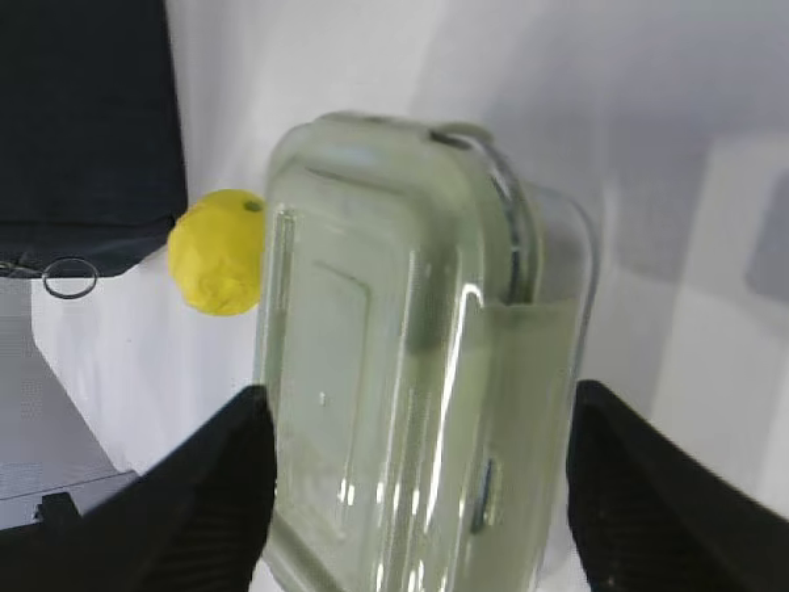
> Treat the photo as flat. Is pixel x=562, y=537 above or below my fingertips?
below
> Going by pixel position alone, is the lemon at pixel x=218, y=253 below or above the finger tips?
above
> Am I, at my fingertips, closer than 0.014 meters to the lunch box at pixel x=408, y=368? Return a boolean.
false
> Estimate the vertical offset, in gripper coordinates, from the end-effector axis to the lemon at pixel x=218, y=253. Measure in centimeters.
down by 3.0
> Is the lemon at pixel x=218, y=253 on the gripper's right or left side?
left
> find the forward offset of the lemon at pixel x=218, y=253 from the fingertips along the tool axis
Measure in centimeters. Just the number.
16.9
